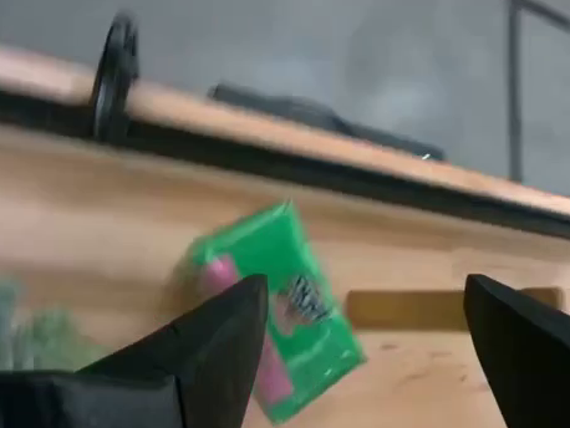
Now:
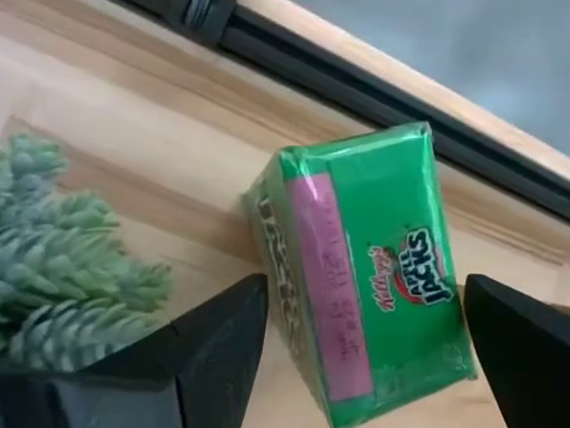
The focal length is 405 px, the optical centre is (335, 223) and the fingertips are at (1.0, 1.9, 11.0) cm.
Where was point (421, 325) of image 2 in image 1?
[314, 338]
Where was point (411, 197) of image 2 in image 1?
[287, 257]
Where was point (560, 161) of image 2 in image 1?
[431, 168]
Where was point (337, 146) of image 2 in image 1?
[229, 232]
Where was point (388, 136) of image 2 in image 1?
[263, 216]
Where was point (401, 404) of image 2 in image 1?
[314, 398]
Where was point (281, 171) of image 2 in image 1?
[195, 261]
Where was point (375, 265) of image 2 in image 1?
[275, 305]
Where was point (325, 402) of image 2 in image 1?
[263, 409]
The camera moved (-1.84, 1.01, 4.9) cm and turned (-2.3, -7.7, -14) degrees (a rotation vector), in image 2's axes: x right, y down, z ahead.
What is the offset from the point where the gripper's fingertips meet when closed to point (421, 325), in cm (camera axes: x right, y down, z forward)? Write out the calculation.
In image 1: (314, 338)
Lens distortion: small
Without the rotation = (314, 338) rotated by (2.3, 7.7, 14) degrees = (343, 319)
Shift in x = 343 - 421 = -78 px
Pixels from centre = 343 - 335 = 8 px
Depth = (focal length * move right - pixels from centre * move ahead) / shift = (405 * (-1.84) - 8 * 4.9) / (-78) = (-745.2 - 39.2) / (-78) = -784.4 / (-78) = 10.1 cm
Right of the camera = (x - centre x) * depth / focal length = (421 - 335) * 10.1 / 405 = 2.1 cm
Down from the camera = (y - centre y) * depth / focal length = (325 - 223) * 10.1 / 405 = 2.5 cm
From the fingertips = (right, down, depth) - fingertips = (2.1, 2.5, 10.1) - (1.0, 1.9, 11.0) = (1.1, 0.6, -0.9) cm
If I closed now, would that point be between the fingertips? yes
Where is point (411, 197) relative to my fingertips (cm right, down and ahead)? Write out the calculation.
In image 1: (287, 257)
Lens distortion: small
Without the rotation = (287, 257) rotated by (2.3, 7.7, 14) degrees = (336, 235)
Shift in x = 336 - 411 = -75 px
Pixels from centre = 336 - 335 = 1 px
Depth = (focal length * move right - pixels from centre * move ahead) / shift = (405 * (-1.84) - 1 * 4.9) / (-75) = (-745.2 - 4.9) / (-75) = -750.1 / (-75) = 10.0 cm
Right of the camera = (x - centre x) * depth / focal length = (411 - 335) * 10.0 / 405 = 1.9 cm
Down from the camera = (y - centre y) * depth / focal length = (197 - 223) * 10.0 / 405 = -0.6 cm
From the fingertips = (right, down, depth) - fingertips = (1.9, -0.6, 10.0) - (1.0, 1.9, 11.0) = (0.9, -2.5, -1.0) cm
If I closed now, would that point be between the fingertips? no
